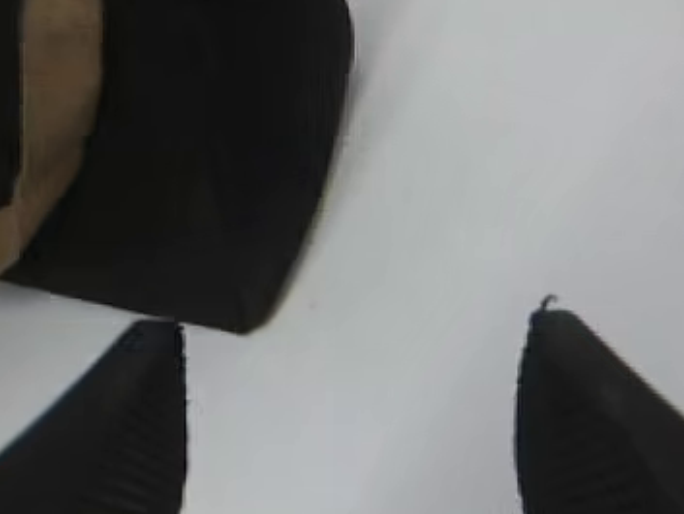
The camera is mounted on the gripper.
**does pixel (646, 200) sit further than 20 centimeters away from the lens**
Yes.

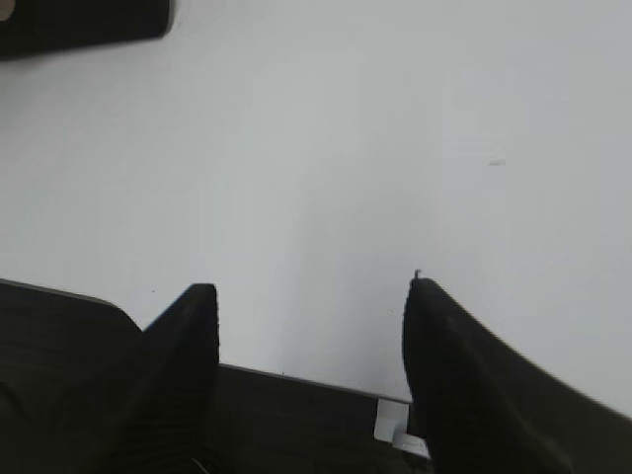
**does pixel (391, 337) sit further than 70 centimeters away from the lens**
No.

